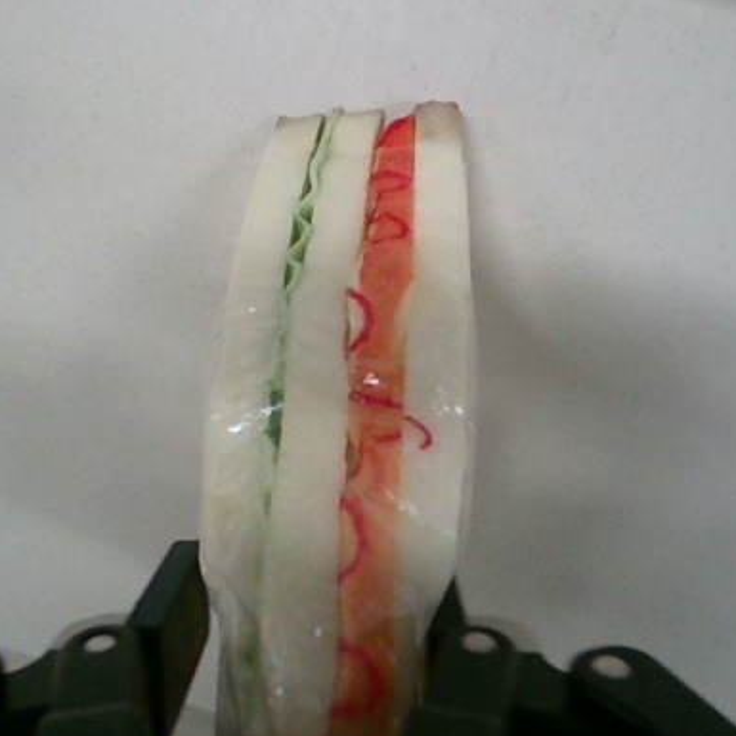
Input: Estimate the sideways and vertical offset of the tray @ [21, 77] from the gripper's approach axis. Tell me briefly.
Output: It's 7.9 cm to the left and 11.5 cm up.
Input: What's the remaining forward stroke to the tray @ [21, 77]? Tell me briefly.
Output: Close to 5.0 cm.
